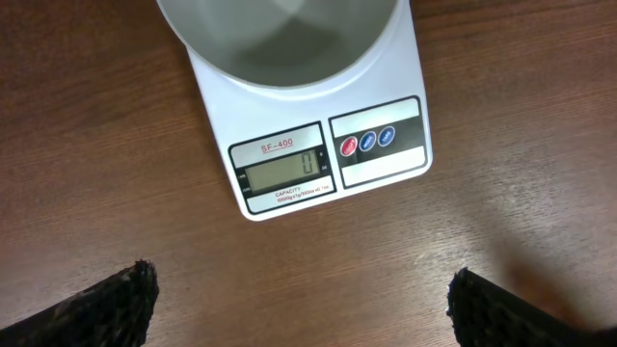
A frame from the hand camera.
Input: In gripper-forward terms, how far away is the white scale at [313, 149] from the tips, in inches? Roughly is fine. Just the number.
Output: 6
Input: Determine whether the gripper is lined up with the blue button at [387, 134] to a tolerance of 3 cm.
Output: nope
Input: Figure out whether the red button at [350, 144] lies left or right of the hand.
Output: right
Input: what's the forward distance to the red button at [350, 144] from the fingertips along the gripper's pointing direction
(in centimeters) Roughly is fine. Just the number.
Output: 14
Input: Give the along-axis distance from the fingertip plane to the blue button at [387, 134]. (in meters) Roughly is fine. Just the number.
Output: 0.15
